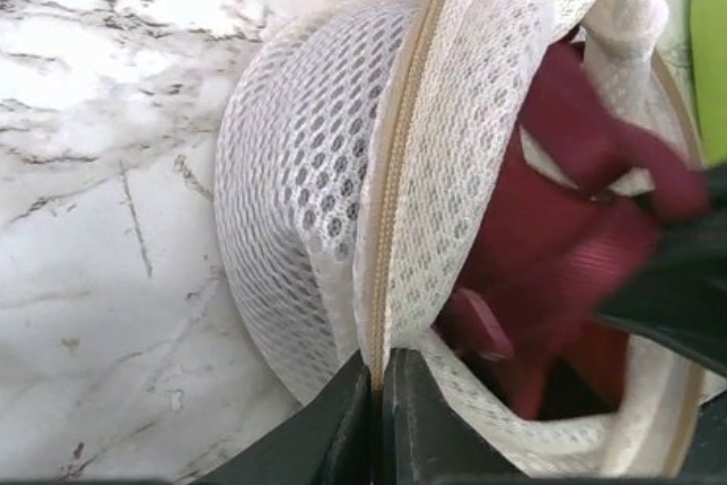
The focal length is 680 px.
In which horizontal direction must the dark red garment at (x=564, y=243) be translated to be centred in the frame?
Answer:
left
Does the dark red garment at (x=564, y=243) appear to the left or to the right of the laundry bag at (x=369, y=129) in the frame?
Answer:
right
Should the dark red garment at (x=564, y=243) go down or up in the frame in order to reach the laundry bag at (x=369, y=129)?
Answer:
up
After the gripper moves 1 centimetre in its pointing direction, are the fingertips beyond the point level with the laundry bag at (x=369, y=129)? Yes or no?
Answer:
no
